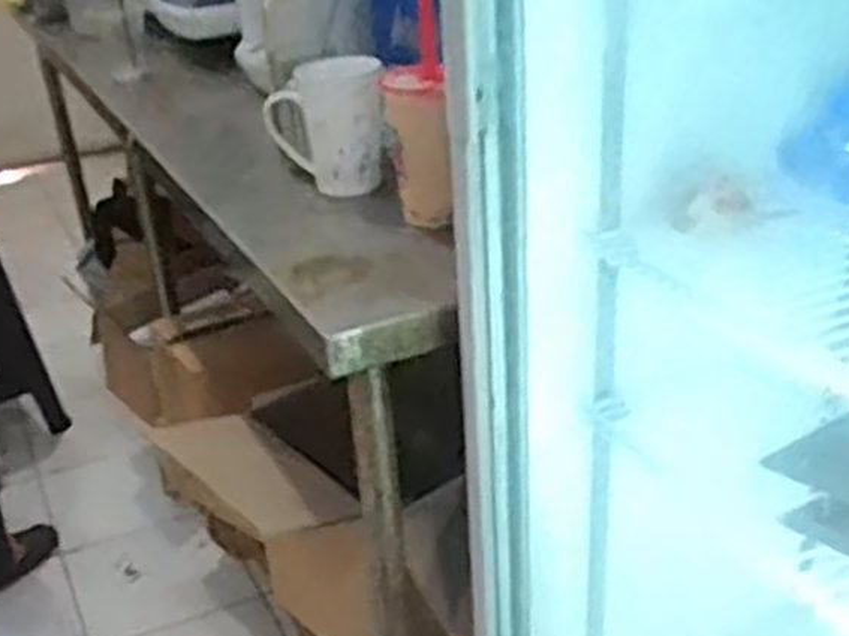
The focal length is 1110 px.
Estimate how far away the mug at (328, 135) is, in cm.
116.3
